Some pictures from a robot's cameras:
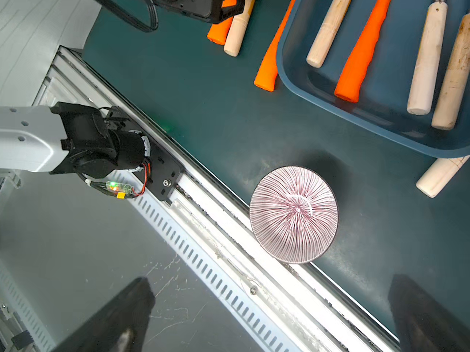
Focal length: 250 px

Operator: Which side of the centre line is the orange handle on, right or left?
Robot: Right
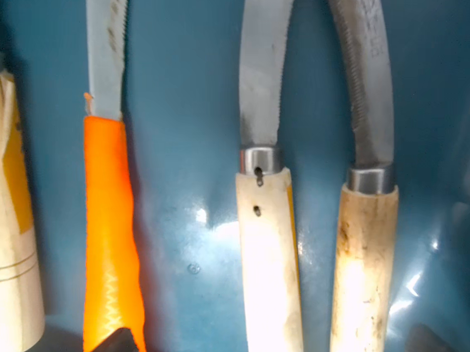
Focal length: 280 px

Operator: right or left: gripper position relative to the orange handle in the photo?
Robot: Right
